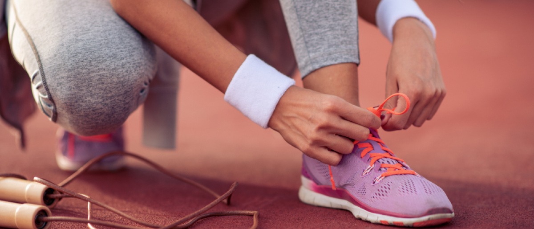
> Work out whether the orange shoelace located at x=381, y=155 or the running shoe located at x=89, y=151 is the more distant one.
The running shoe.
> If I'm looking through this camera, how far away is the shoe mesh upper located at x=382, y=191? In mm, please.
Around 864 mm.
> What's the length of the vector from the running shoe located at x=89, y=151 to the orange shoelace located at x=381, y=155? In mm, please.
Around 614 mm.
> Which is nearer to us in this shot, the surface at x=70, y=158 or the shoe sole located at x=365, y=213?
The shoe sole located at x=365, y=213.
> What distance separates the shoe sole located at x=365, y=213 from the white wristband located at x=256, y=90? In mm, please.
Around 215 mm.
